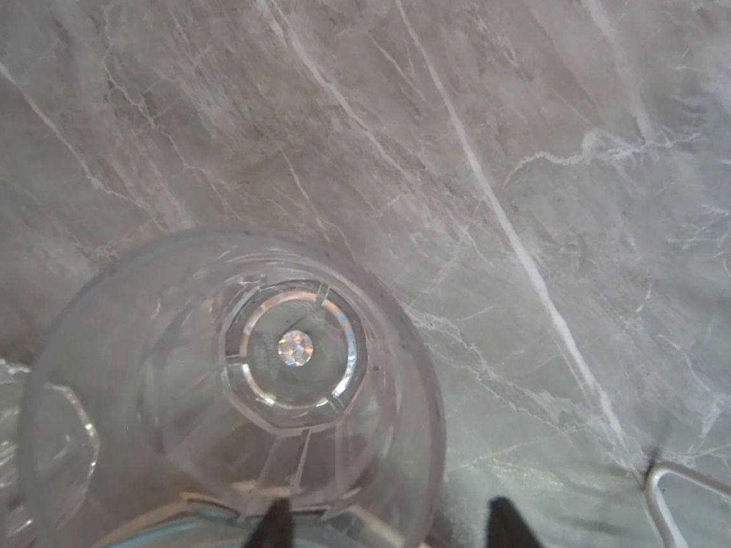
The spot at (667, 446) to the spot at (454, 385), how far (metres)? 0.099 m
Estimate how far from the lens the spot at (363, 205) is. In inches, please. 6.9 in
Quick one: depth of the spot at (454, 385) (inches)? 7.0 in
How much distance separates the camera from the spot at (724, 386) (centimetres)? 17.9 cm
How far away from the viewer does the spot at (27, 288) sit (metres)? 0.175 m
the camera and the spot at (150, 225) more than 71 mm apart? Yep
